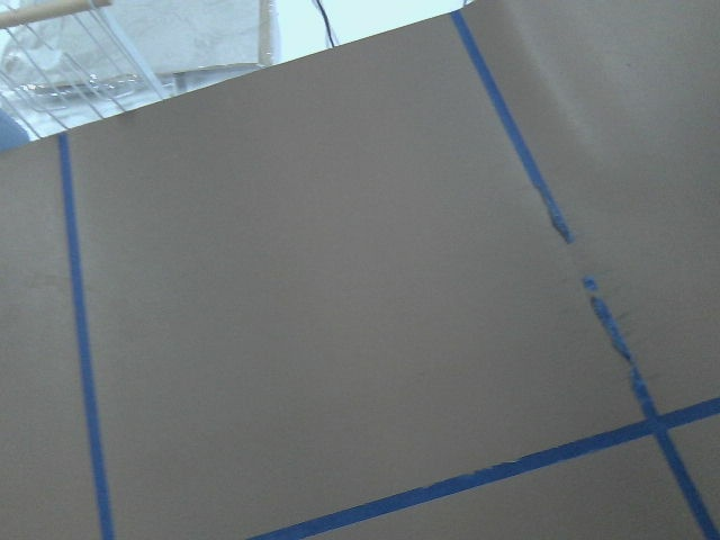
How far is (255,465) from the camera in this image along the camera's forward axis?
389 millimetres

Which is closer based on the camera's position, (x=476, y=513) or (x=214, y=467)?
(x=476, y=513)

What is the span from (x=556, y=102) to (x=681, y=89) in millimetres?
107

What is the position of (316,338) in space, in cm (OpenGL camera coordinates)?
(-3.5, -5.2, -41.5)

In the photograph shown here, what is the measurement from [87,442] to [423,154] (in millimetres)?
362

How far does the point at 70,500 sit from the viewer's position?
0.396 meters

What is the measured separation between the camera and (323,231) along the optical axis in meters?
0.445

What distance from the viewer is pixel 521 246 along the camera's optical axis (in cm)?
42.1

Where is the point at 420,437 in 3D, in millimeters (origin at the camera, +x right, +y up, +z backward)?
(43, -120, -382)

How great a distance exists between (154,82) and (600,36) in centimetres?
46.8

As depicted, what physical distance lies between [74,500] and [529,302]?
1.243ft

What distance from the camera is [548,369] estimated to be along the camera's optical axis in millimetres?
387

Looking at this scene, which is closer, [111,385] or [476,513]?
[476,513]

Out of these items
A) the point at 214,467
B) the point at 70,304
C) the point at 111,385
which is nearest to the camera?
the point at 214,467

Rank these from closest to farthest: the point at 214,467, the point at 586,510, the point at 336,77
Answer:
the point at 586,510
the point at 214,467
the point at 336,77

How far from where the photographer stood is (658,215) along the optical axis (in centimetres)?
41.6

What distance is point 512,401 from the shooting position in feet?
1.255

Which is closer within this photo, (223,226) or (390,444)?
(390,444)

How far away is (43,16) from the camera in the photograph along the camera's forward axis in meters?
0.450

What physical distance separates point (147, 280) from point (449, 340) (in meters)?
0.259

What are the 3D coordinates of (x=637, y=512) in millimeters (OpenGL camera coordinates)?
(186, -161, -350)

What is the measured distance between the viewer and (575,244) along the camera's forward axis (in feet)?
1.365

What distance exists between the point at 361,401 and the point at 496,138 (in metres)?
0.251
